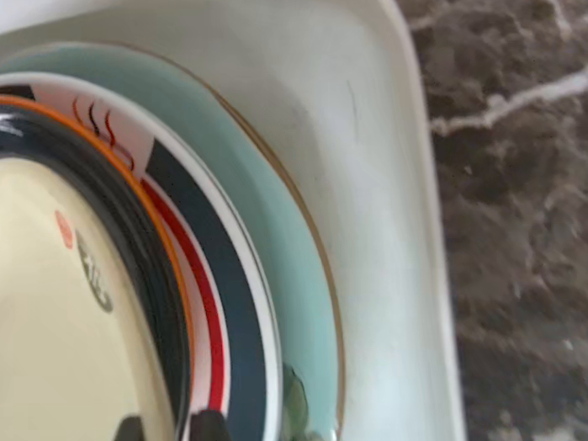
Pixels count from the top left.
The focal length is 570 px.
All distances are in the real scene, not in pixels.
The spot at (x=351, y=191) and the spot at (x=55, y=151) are 10.0 cm apart.
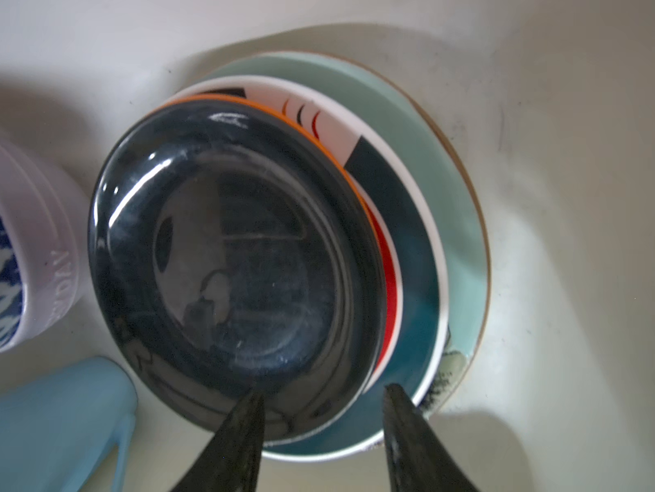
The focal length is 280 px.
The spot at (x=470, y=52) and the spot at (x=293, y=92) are 7.8 cm apart.
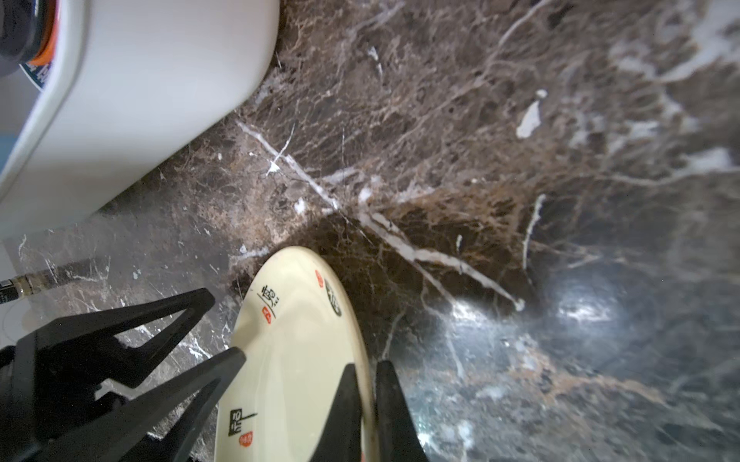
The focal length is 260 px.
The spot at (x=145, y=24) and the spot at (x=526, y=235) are 14.1 cm apart.
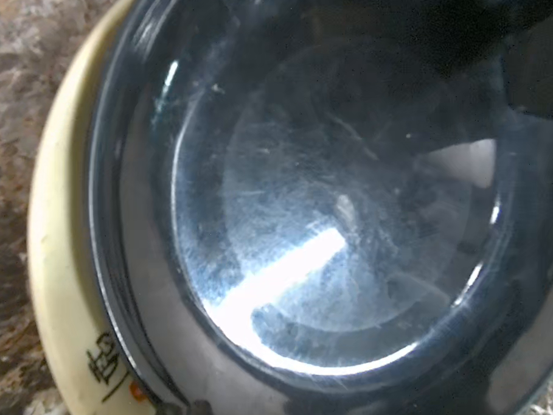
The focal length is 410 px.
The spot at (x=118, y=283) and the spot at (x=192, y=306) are 2.4 cm apart.
